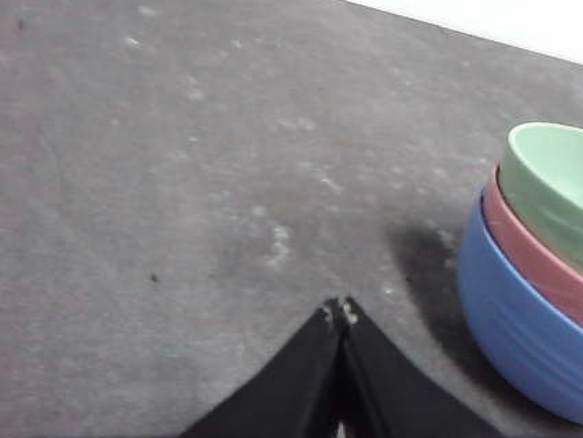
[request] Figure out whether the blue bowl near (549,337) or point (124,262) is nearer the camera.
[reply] The blue bowl near (549,337).
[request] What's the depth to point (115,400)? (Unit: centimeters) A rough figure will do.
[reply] About 25 cm.
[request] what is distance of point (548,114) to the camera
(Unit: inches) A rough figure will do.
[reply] About 28 in.
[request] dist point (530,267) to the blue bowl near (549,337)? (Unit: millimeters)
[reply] About 30 mm.
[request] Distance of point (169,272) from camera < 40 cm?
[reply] Yes.
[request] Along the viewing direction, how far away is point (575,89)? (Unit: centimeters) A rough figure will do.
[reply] About 83 cm.
